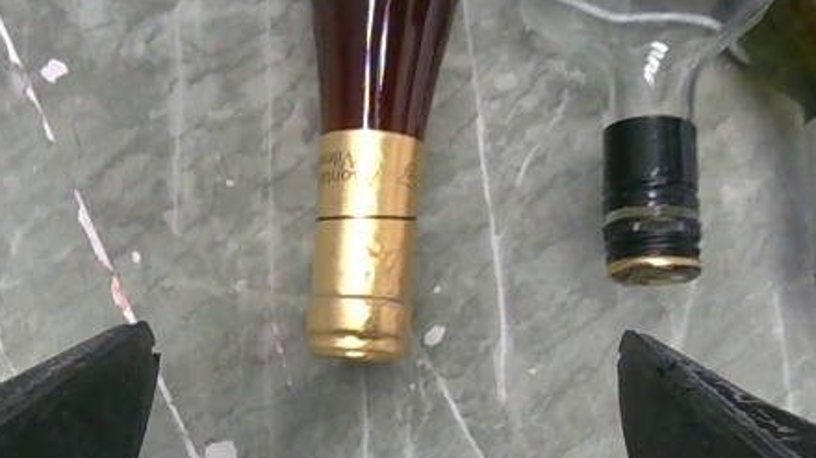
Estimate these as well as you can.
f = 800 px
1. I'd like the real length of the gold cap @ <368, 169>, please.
Approx. 6.2 centimetres
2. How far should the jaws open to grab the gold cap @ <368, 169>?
Approx. 2.6 centimetres
